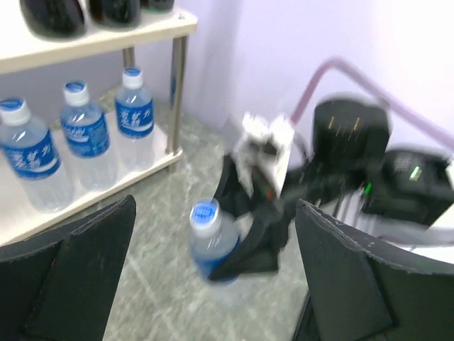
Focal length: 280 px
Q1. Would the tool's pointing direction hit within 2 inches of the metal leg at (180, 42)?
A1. no

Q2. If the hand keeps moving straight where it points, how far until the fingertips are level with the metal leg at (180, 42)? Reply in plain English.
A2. The remaining forward travel before the fingers are even with the metal leg at (180, 42) is 13.2 inches.

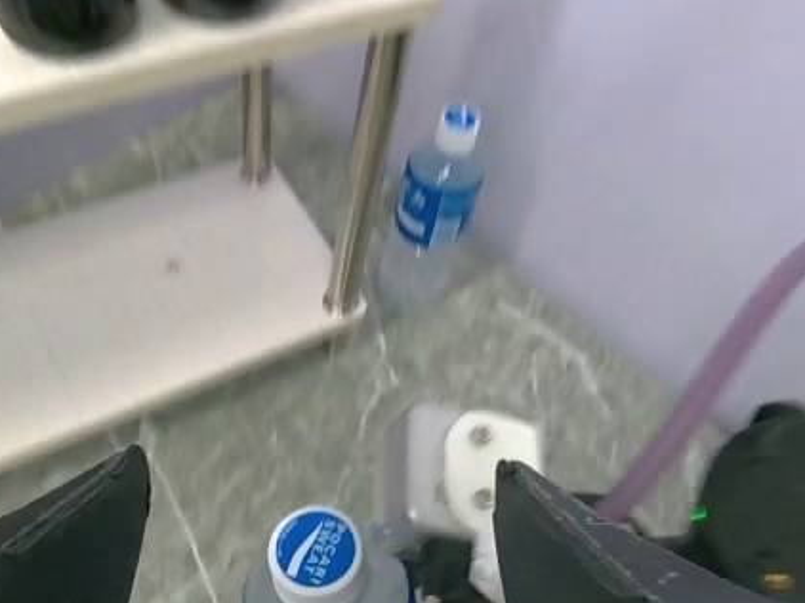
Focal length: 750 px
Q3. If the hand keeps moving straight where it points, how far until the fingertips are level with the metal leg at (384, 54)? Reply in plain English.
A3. The remaining forward travel before the fingers are even with the metal leg at (384, 54) is 12.5 inches.

